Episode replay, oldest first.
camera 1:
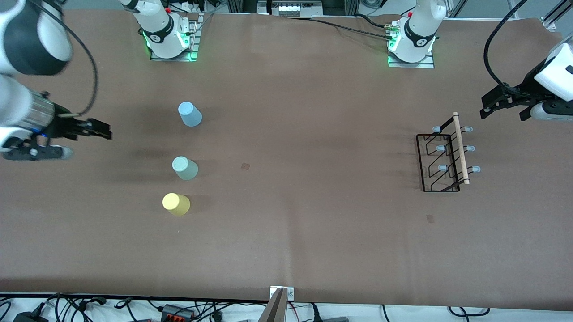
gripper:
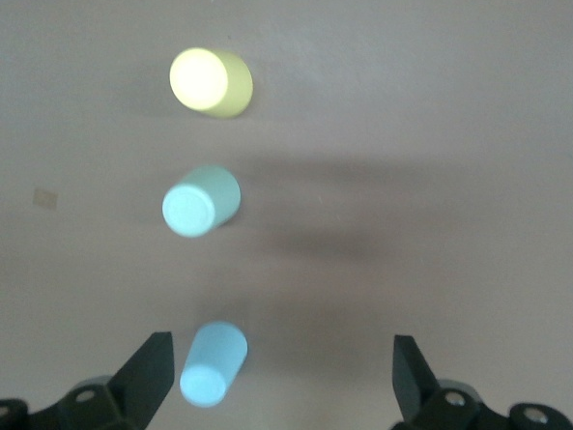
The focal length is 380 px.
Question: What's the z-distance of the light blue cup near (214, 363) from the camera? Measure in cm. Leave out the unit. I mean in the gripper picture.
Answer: 45.5

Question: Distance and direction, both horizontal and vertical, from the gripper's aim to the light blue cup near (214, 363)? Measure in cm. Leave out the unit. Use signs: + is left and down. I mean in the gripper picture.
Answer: 10.6, 16.4

